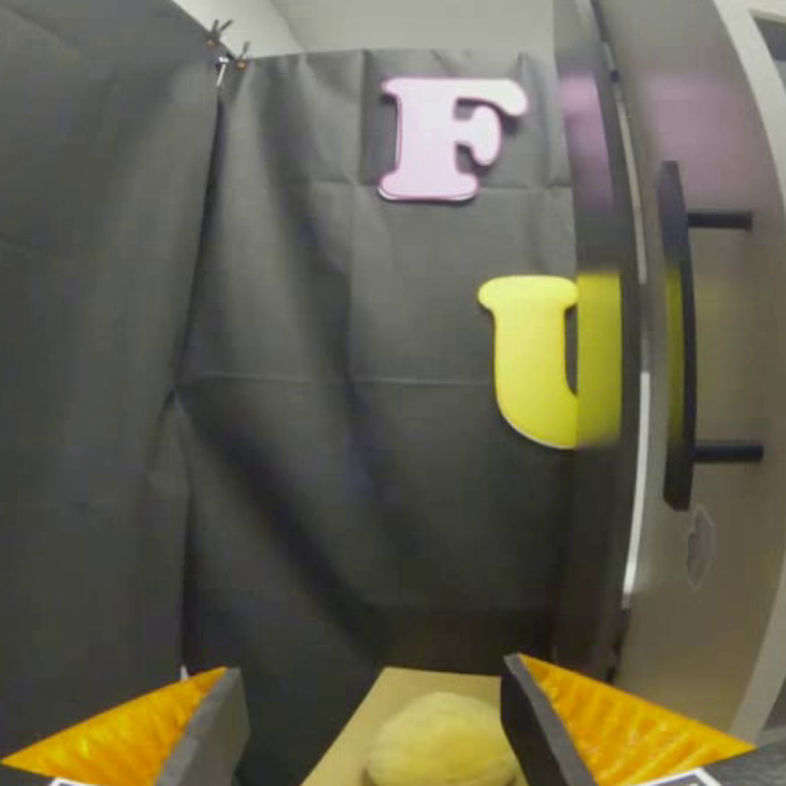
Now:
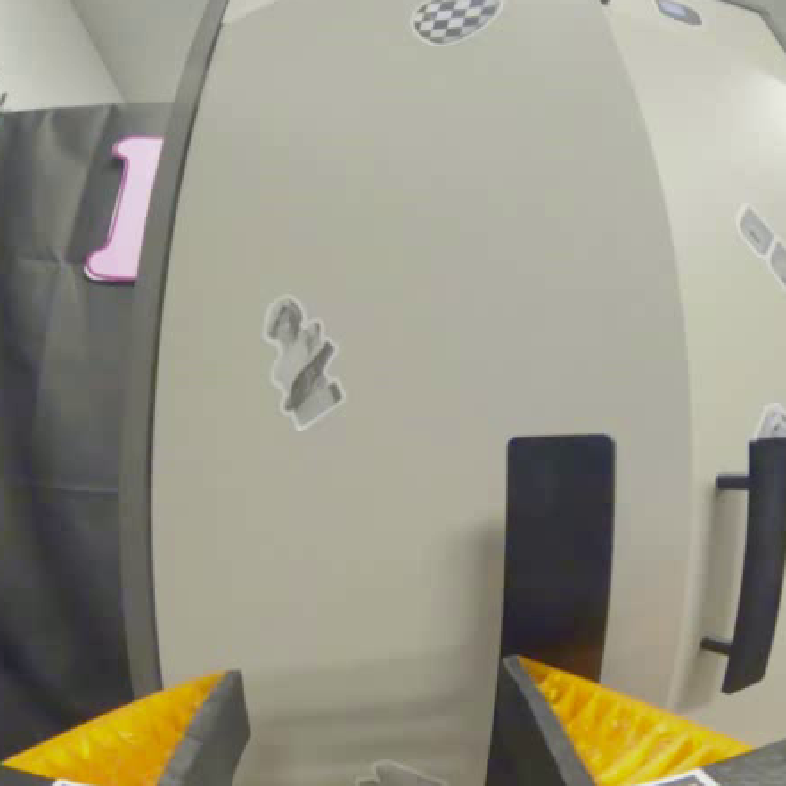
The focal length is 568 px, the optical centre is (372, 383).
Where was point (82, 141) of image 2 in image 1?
[345, 81]
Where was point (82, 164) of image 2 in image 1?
[352, 101]
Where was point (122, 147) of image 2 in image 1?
[390, 86]
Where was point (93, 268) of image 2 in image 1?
[387, 189]
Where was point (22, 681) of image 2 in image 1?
[316, 578]
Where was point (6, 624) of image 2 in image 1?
[312, 515]
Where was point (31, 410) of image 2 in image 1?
[346, 315]
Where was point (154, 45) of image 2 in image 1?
out of view
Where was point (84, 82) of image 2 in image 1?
[273, 35]
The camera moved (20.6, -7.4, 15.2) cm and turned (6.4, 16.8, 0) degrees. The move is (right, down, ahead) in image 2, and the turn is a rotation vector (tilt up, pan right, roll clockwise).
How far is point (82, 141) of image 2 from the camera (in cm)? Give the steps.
Match in image 1: (345, 81)
Lens distortion: too large to triangulate
Depth by eye ≈ 95.3 cm
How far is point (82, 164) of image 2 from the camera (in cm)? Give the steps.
Match in image 1: (352, 101)
Lens distortion: too large to triangulate
Depth by eye ≈ 93.4 cm
